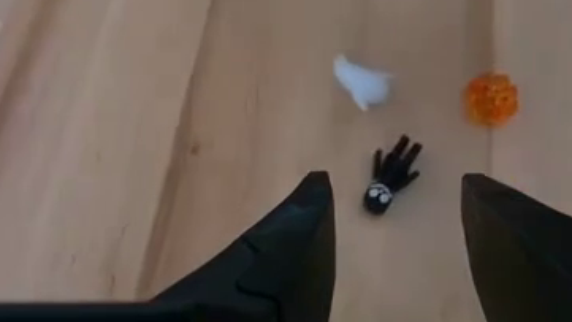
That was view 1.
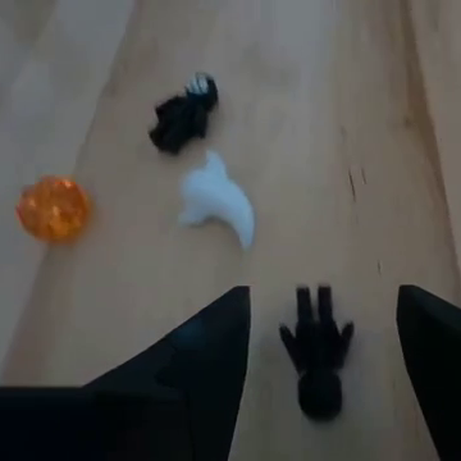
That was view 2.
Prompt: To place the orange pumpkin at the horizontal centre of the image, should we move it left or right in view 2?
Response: Right

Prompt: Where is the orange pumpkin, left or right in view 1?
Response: Right

